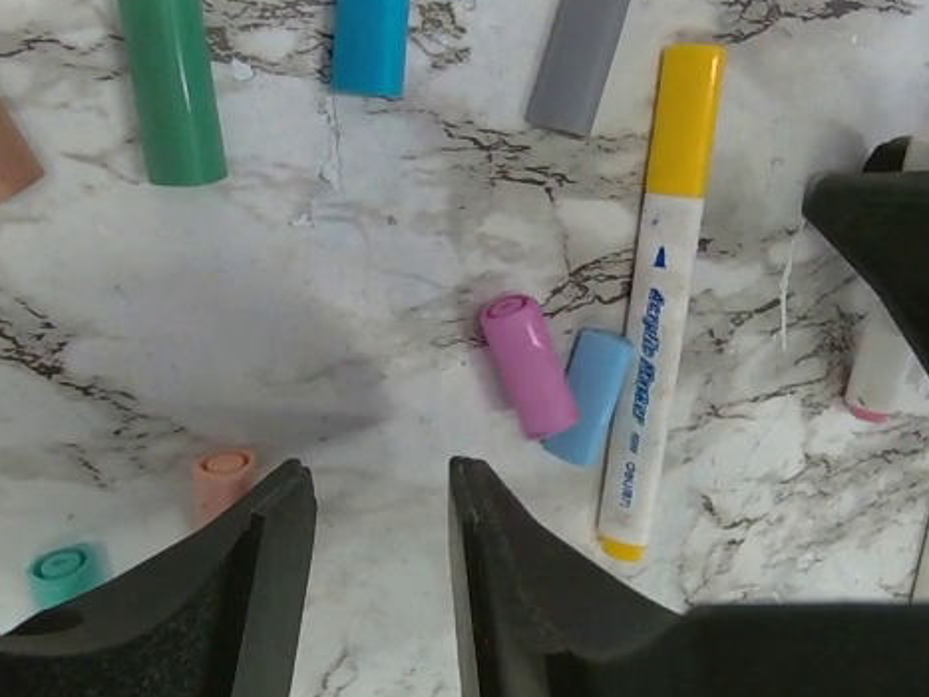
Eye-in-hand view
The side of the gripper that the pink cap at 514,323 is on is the right.
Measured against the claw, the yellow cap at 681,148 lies right.
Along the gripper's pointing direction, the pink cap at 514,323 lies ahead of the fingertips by 1.2 in.
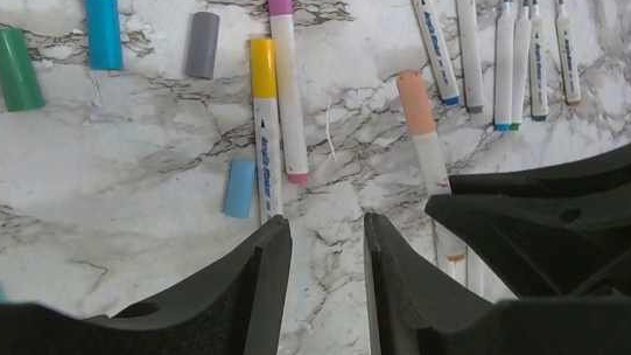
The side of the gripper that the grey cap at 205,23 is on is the left.
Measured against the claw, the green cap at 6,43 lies left.
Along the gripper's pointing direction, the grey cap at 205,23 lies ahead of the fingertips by 4.2 in.
